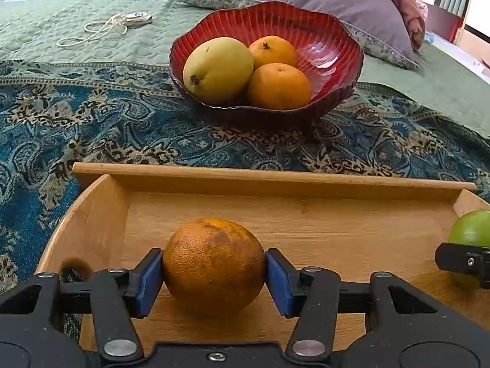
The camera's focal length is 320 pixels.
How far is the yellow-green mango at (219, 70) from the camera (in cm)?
32.5
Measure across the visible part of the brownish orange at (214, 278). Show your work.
Physical span ~ 4.5 cm
Endpoints: (214, 218), (214, 316)
Span in the image = 316 - 218 = 98 px
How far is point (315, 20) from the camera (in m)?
0.366
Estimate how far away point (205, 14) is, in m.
0.694
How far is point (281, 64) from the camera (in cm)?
32.2
